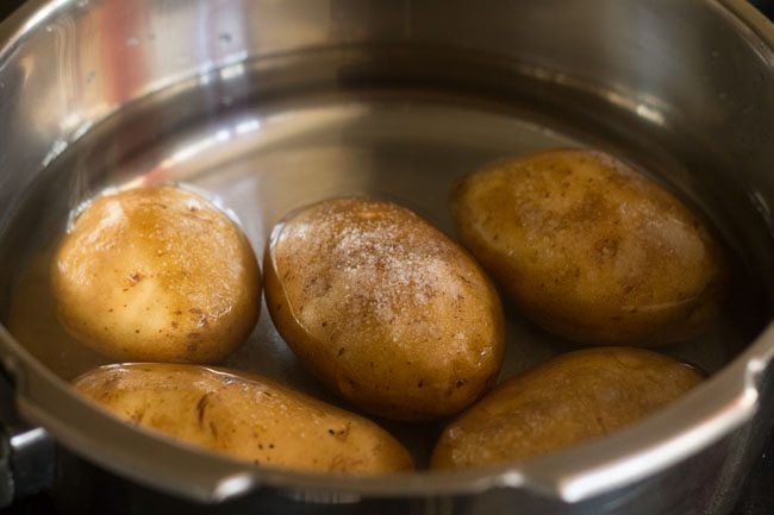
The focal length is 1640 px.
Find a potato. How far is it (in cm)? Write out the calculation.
Position in the image: (243, 419)
Endpoints: (79, 378), (410, 459)
Span in pixels = √((410 - 79)² + (459 - 378)²) = 341 px
True span ≈ 10.0 cm
Distance from the camera = focal length · true span / span in pixels = 1640 · 10.0 / 341 = 48.1 cm
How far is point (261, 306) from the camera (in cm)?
55.5
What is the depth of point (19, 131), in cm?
60.2
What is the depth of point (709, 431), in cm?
42.5
